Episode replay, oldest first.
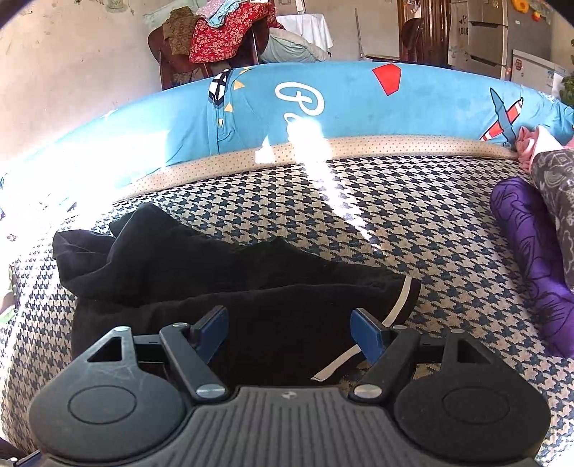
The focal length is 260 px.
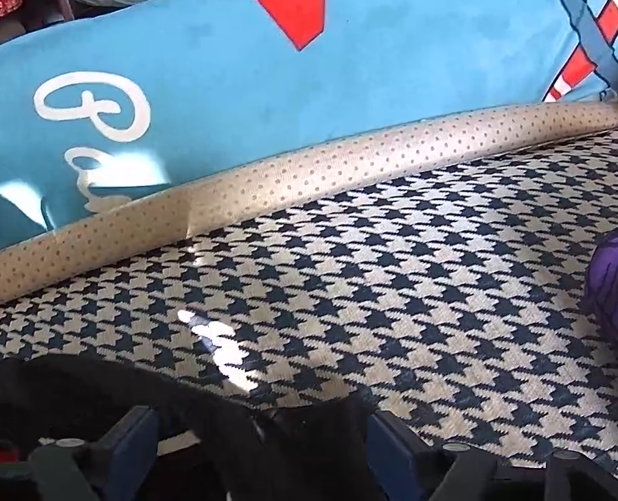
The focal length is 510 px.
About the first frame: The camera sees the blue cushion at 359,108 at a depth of 41.0cm.
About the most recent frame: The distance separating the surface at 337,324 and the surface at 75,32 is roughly 28.5cm.
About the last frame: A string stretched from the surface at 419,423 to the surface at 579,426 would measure 8.4cm.
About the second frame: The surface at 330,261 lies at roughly 32.7cm from the camera.
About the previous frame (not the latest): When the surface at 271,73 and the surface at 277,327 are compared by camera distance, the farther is the surface at 271,73.
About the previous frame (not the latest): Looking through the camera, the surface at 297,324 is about 20.9cm away.
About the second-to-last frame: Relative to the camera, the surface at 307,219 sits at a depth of 34.3cm.
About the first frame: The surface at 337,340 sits 20.8cm from the camera.
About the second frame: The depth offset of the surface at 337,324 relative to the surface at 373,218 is -7.2cm.
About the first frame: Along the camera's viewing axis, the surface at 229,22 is 85.0cm out.
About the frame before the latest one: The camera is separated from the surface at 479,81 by 36.9cm.
